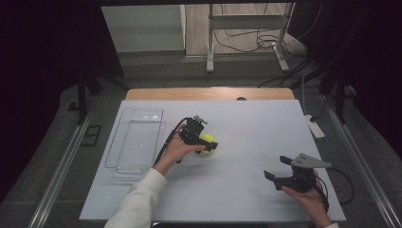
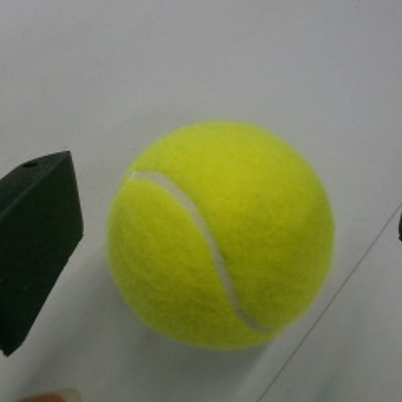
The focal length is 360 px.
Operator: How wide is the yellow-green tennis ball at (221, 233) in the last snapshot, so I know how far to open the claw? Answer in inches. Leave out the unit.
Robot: 2.3
